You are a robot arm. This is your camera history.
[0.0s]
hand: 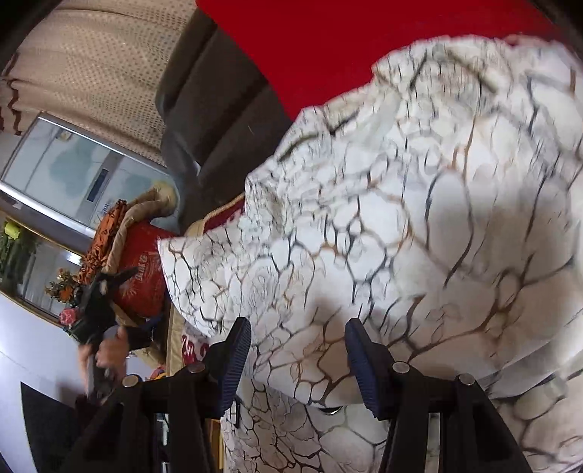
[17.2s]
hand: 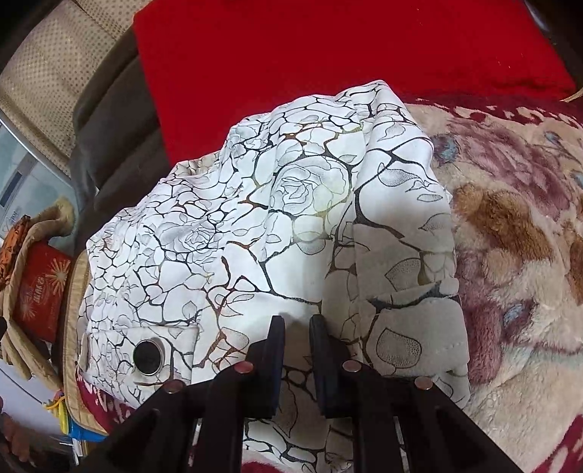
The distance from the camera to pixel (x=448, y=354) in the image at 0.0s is 6.7 centimetres.
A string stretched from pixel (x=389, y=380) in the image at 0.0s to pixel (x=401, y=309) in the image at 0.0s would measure 3.8 centimetres.
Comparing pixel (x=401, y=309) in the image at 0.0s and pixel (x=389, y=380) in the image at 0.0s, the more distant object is pixel (x=401, y=309) in the image at 0.0s.
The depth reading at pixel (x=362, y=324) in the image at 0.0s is 10.0 centimetres.
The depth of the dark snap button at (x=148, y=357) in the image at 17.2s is 12.8 centimetres.
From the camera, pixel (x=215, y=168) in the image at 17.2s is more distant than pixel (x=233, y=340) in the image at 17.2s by 14.4 centimetres.
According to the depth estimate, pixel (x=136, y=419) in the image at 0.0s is 4.2 centimetres from the camera.
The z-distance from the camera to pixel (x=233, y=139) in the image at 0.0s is 54.5 centimetres.
